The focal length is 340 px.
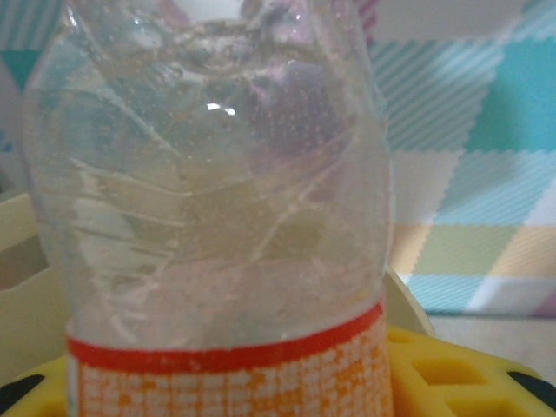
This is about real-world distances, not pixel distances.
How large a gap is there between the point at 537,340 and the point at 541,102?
323mm

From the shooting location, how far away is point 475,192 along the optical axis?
0.308m

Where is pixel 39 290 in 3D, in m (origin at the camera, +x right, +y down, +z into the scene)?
(-0.151, 0.052, 0.218)

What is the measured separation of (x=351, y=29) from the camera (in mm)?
220

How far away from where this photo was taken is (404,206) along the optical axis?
325 millimetres

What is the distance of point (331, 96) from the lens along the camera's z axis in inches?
9.85

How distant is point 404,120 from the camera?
0.861 ft

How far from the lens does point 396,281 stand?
139mm

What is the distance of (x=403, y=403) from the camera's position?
0.060 metres

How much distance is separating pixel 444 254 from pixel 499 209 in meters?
0.076

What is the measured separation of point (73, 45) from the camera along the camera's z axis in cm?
23.0

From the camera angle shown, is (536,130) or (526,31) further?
(536,130)

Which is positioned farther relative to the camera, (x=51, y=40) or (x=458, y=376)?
(x=51, y=40)

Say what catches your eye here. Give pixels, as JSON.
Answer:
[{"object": "clear bottle", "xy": [208, 199]}]

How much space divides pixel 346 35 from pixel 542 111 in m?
0.160

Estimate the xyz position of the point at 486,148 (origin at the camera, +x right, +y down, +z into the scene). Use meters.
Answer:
(0.174, -0.050, 0.276)

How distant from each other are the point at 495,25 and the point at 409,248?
0.222 m

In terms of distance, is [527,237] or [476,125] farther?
[527,237]
